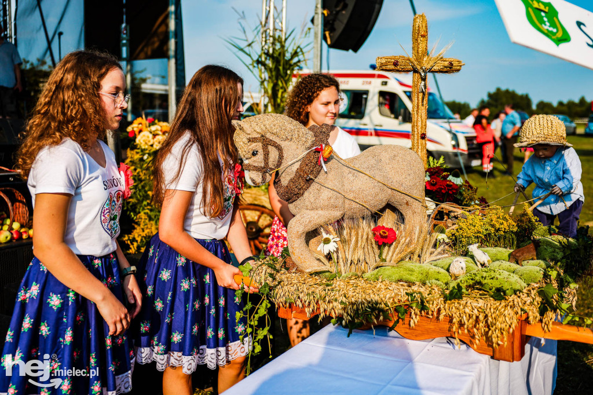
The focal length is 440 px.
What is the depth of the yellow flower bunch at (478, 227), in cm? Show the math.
Opposite edges: (448, 232), (515, 232)
Physical span ~ 33.4 cm
Apparent span = 515 - 448 = 67 px
Distance from the camera = focal length * physical span / apparent span = 440 * 33.4 / 67 = 219.3 cm
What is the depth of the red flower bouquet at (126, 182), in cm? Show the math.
Opposite edges: (121, 162), (128, 198)
Physical span ~ 14.7 cm
Apparent span = sqrt((128 - 121)**2 + (198 - 162)**2) = 37 px
Distance from the camera = focal length * physical span / apparent span = 440 * 14.7 / 37 = 174.8 cm
